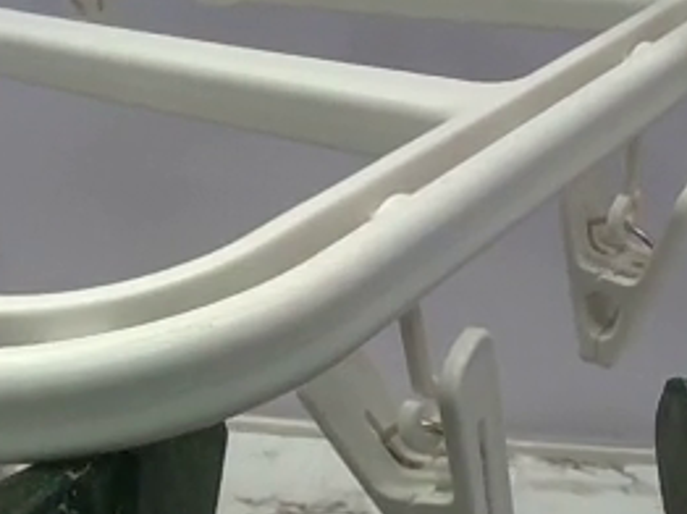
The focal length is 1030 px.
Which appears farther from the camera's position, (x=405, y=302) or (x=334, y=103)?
(x=334, y=103)

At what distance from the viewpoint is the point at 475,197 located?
5.25 inches

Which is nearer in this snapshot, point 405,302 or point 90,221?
point 405,302

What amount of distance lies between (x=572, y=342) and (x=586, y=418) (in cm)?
7.1

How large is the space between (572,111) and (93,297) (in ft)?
0.248

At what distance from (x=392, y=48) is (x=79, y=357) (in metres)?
0.540

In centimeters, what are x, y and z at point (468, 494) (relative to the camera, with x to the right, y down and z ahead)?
(1.9, 3.6, 15.4)

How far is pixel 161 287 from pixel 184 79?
0.348ft

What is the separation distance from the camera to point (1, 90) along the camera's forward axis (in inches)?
29.96

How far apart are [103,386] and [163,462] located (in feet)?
0.066

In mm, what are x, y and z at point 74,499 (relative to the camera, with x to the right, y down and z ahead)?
(-26, 23, 102)

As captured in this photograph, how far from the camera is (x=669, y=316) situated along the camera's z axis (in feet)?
2.234

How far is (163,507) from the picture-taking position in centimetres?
12.5

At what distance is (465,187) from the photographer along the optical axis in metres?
0.133

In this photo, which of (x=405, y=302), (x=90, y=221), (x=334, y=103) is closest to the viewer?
(x=405, y=302)

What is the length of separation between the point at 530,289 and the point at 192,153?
0.835 feet

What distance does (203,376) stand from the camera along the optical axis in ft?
0.358

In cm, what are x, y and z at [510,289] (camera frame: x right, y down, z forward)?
(11.7, 2.3, 71.1)

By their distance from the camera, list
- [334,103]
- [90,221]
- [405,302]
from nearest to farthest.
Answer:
[405,302] → [334,103] → [90,221]

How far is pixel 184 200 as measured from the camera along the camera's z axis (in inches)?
30.01

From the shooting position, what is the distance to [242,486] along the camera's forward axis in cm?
78.8

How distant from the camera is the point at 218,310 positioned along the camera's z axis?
112mm
